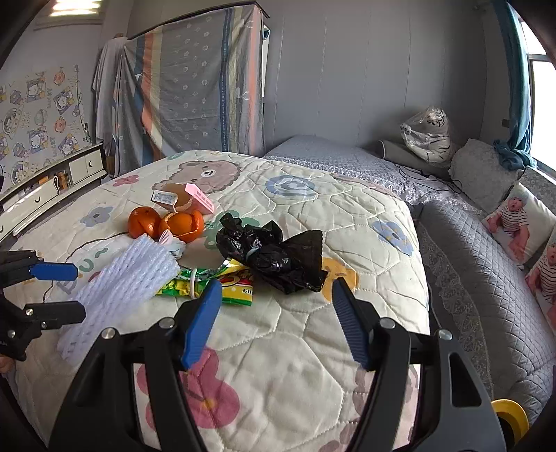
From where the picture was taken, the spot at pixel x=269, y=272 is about 19.9 centimetres away.
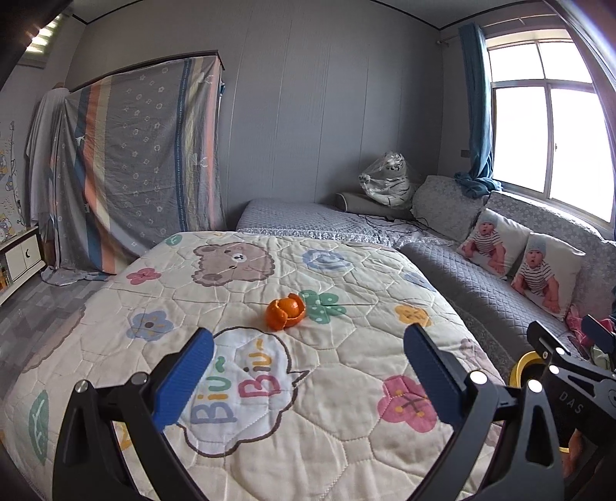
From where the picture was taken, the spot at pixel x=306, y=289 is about 44.6 centimetres away.
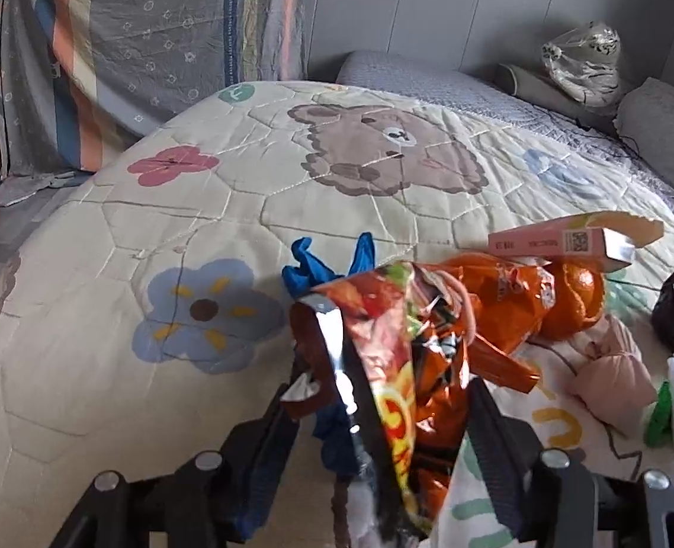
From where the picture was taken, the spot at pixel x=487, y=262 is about 17.9 centimetres away.
